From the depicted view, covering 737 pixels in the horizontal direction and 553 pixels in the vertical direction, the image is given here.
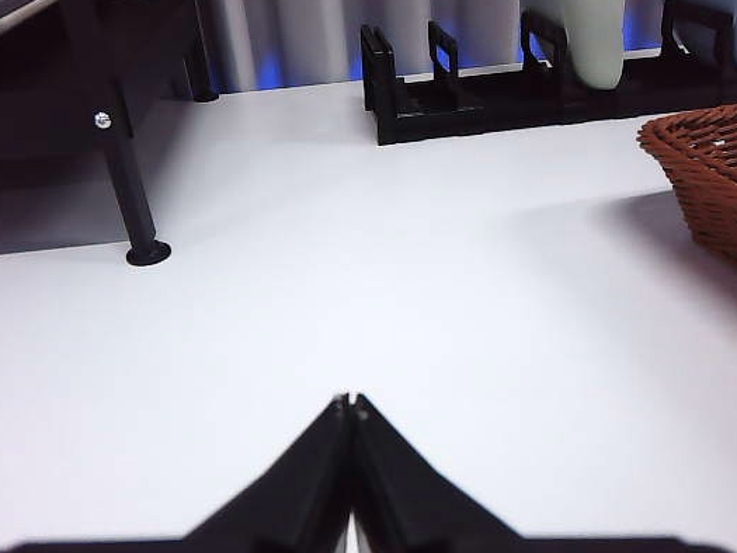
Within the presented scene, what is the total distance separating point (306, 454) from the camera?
0.328 ft

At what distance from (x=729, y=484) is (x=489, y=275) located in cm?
16.7

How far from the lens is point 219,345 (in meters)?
0.330

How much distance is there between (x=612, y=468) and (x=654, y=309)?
0.383 ft

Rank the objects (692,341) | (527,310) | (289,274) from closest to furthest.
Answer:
1. (692,341)
2. (527,310)
3. (289,274)

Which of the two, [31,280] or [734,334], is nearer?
[734,334]

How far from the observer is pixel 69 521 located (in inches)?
9.49

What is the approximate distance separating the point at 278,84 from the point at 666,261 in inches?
21.00

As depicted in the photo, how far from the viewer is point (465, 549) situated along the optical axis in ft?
0.181

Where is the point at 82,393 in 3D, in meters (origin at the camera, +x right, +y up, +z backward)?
(-0.138, -0.056, -0.303)

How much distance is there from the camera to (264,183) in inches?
20.01

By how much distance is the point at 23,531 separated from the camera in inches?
9.38

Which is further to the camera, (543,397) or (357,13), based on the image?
(357,13)

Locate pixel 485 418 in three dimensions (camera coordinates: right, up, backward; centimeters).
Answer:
(5.0, -6.2, -27.6)

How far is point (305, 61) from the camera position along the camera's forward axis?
0.761 metres

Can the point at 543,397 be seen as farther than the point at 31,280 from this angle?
No

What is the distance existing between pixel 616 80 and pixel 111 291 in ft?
1.486

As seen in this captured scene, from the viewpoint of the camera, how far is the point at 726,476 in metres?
0.244

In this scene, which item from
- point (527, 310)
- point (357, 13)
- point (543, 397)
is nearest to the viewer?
point (543, 397)

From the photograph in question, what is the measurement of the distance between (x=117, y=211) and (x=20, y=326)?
0.478ft

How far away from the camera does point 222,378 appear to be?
12.09 inches

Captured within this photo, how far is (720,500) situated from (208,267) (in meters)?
0.295

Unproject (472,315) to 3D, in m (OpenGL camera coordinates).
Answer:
(0.055, -0.021, -0.340)
